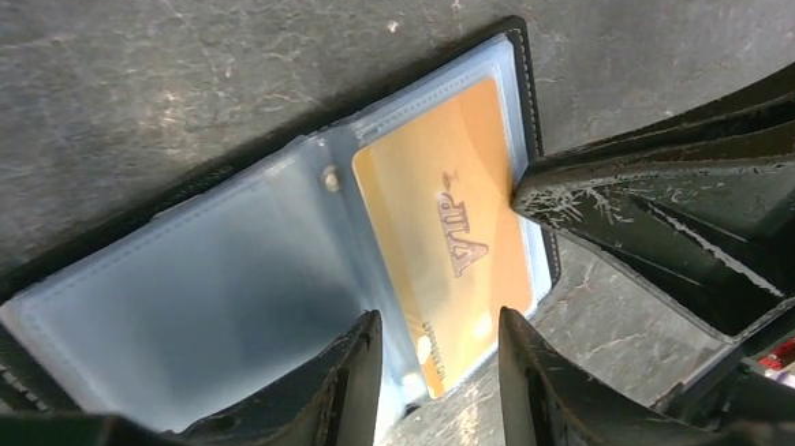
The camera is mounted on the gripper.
Please report the distance between the fingertips and the card holder at (208, 303).
Options: 2.4 inches | 1.1 inches
=> 2.4 inches
